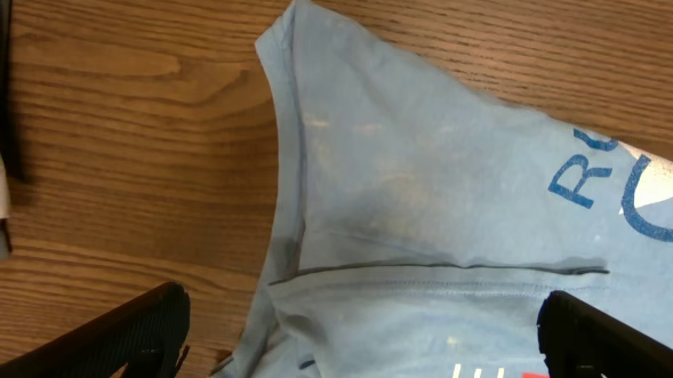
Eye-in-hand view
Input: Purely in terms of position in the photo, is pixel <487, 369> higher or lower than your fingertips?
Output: Lower
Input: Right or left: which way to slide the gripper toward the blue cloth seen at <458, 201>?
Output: Right
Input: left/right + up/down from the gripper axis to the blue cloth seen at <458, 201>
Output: Right by 5.3 centimetres; down by 3.7 centimetres
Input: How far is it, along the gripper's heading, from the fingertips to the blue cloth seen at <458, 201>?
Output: Approximately 11.5 centimetres
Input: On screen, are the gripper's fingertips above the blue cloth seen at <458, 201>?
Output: No
